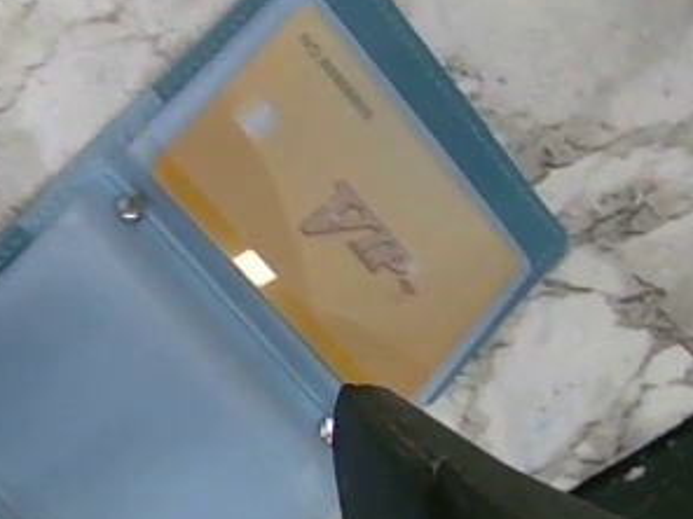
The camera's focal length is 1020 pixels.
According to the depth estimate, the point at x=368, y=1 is 24.2 cm from the camera.
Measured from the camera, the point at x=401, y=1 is 25.4 cm away.
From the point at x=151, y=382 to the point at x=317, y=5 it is 9.2 cm.
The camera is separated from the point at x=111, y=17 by 21.7 cm.
